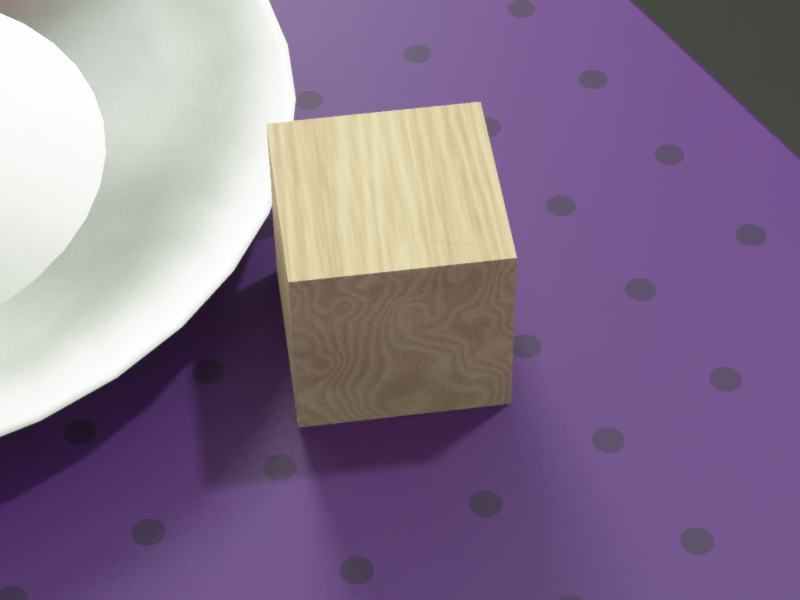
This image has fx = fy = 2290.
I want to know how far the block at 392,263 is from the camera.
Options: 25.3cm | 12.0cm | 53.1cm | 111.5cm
53.1cm
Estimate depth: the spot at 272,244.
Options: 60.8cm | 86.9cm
60.8cm
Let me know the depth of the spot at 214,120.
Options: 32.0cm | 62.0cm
62.0cm
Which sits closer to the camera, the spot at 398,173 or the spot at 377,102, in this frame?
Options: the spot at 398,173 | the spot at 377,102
the spot at 398,173
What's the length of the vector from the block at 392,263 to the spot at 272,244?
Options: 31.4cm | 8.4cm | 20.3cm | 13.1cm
8.4cm
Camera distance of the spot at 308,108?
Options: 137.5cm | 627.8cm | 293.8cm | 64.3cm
64.3cm
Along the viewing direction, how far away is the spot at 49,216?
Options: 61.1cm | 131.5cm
61.1cm
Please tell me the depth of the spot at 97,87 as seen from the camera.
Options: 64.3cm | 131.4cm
64.3cm
